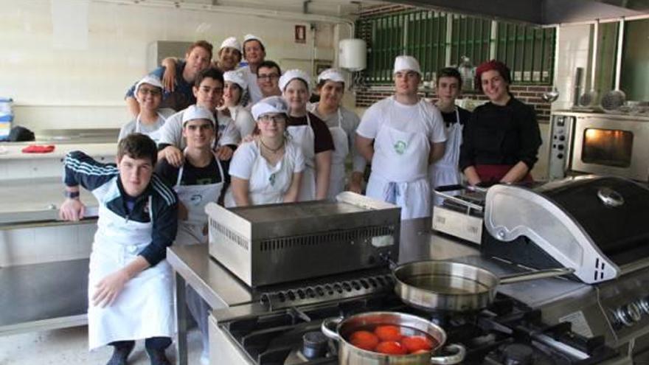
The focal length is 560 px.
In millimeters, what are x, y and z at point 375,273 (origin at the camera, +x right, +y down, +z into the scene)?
(137, 242, 1494)

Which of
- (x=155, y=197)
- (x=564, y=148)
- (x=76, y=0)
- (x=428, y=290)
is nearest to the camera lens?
(x=428, y=290)

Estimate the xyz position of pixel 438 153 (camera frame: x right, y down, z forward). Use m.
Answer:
(0.62, -0.16, 3.03)

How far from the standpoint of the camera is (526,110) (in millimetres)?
2680

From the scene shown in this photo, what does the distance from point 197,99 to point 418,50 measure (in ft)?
12.9

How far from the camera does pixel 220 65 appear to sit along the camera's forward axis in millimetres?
3545

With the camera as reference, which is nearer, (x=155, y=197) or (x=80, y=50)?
(x=155, y=197)

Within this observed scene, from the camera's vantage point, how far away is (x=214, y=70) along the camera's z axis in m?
2.76

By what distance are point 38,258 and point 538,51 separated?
162 inches

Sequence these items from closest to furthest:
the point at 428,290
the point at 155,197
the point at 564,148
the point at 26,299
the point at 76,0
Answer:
the point at 428,290, the point at 155,197, the point at 26,299, the point at 564,148, the point at 76,0

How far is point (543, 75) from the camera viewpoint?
4762 millimetres

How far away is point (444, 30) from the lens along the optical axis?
5.82 m

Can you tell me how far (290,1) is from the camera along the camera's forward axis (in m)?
6.75

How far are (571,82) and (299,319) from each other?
3.69 meters

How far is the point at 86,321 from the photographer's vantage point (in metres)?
2.70

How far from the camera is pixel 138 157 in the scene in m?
2.26

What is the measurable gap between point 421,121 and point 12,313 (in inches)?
86.3

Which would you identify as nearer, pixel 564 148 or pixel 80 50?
pixel 564 148

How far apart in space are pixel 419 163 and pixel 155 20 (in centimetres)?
438

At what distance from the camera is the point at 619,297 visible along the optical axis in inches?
55.8

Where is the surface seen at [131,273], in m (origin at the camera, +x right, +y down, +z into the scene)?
(-0.82, 0.39, 2.39)

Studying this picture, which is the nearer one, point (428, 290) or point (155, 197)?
point (428, 290)

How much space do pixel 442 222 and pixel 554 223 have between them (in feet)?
1.50
